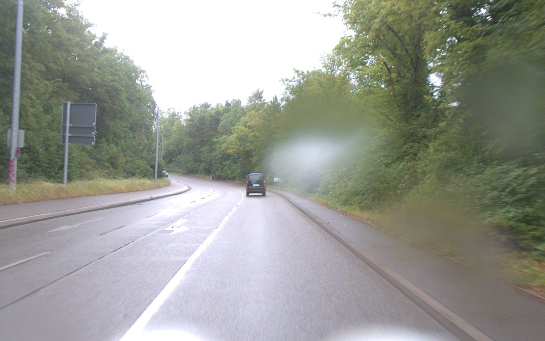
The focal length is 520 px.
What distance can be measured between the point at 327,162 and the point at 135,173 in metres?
22.9

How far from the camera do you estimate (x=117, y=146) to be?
5176 centimetres

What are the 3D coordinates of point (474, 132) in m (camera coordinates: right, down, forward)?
(6.03, -1.09, 15.60)

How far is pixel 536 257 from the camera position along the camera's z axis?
7.99 m

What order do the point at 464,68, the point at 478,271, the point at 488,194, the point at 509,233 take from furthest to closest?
the point at 464,68 → the point at 488,194 → the point at 509,233 → the point at 478,271

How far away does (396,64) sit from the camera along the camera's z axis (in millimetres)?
21054

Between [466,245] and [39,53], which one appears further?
[39,53]

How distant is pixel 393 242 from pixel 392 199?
8.55 meters

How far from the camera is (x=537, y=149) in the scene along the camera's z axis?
11276 millimetres

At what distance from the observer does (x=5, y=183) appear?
80.1 feet

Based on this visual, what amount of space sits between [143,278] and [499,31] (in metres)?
7.05

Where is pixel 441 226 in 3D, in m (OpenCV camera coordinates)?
(3.49, 1.10, 10.77)

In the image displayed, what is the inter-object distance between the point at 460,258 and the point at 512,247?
3.65 ft

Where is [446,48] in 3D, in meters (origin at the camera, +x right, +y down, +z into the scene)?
(5.39, -3.61, 16.17)

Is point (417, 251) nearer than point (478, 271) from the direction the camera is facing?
No

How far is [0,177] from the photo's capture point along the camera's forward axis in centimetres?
2443

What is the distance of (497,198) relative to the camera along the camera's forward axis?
10309 mm

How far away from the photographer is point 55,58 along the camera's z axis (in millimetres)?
39094

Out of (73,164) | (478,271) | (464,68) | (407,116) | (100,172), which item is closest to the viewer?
(478,271)

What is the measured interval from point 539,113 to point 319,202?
20.1 m

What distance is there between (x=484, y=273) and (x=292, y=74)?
60.2 m

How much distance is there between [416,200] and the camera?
15954mm

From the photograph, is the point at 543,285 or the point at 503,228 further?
the point at 503,228
